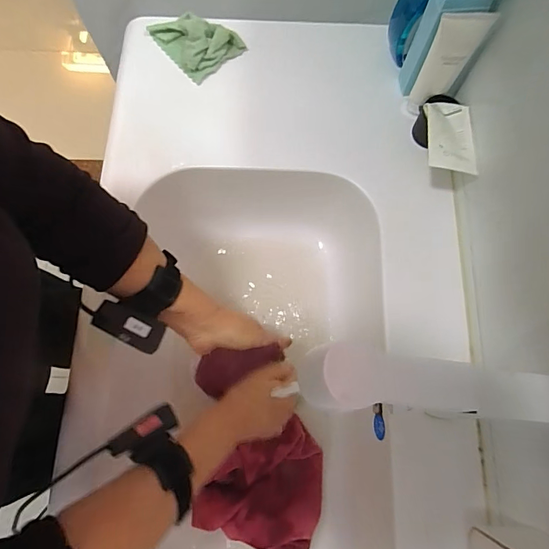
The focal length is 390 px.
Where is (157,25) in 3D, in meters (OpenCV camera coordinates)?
(-0.174, -0.371, 0.579)

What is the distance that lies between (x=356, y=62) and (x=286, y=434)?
567 mm

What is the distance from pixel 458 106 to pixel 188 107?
37.3 centimetres

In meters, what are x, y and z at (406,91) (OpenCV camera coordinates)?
(0.192, -0.267, 0.566)

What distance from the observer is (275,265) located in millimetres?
634

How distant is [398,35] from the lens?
0.557 metres

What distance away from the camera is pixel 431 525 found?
0.455 meters

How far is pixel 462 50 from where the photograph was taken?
0.457 metres

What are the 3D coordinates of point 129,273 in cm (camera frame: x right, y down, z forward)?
(-14.6, -0.1, 39.3)

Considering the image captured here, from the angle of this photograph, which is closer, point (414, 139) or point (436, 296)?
point (436, 296)

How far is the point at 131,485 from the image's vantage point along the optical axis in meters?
0.360

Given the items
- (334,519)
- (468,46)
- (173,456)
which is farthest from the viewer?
(334,519)

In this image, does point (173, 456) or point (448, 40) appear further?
point (448, 40)

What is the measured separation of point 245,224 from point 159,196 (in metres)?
0.143

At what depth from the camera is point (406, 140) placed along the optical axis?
0.556m

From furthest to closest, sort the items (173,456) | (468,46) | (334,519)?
(334,519)
(468,46)
(173,456)

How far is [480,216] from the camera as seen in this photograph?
47.5 cm

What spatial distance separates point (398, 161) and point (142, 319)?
407 mm

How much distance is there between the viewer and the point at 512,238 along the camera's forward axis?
0.454 metres

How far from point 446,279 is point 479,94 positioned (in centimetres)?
24.6

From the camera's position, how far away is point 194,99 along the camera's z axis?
1.881 ft

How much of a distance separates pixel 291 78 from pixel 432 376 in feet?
1.792

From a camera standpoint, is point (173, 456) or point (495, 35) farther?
point (495, 35)
